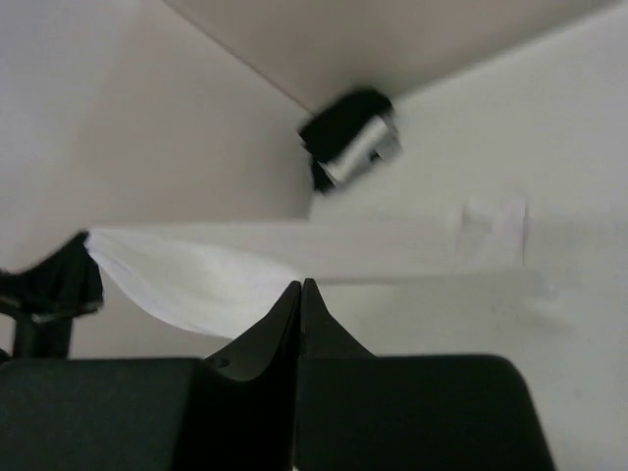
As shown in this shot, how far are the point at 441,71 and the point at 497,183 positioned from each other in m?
0.36

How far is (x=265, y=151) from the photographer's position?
1057 mm

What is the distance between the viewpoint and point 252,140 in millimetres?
1034

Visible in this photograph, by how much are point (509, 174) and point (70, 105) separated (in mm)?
828

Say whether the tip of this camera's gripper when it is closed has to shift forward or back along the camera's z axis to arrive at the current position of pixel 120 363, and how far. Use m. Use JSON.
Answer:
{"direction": "back", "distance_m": 0.115}

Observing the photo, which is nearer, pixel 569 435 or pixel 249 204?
pixel 569 435

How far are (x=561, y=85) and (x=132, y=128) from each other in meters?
0.82

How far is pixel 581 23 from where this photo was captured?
2.001 ft

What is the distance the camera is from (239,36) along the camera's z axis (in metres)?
0.92

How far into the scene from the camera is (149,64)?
2.844ft

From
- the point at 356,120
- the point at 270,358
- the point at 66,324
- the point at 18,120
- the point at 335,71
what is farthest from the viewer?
the point at 335,71

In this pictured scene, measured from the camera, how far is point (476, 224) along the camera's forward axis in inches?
24.43

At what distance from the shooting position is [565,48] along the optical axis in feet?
2.01

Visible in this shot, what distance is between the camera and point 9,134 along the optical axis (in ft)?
2.27

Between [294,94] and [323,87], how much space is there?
0.10 metres

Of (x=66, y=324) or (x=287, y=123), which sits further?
(x=287, y=123)

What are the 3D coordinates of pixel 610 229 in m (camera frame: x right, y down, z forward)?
(0.366, -0.012, 0.473)

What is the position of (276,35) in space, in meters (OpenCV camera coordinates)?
(-0.091, -0.469, 0.885)

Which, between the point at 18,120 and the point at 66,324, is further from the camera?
the point at 18,120

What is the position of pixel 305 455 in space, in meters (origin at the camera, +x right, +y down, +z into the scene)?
(-0.001, 0.017, 0.029)

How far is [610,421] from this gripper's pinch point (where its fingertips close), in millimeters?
449

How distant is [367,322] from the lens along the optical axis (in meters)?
0.72

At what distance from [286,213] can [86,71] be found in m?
0.56

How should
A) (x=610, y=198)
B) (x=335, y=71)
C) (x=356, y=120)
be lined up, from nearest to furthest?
1. (x=610, y=198)
2. (x=356, y=120)
3. (x=335, y=71)

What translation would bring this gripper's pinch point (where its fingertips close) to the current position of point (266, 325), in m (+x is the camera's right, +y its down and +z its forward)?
(-0.008, 0.003, -0.049)

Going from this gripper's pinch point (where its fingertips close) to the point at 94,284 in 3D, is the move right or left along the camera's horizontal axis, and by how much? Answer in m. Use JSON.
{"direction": "left", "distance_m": 0.242}

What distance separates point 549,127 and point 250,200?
68.7 cm
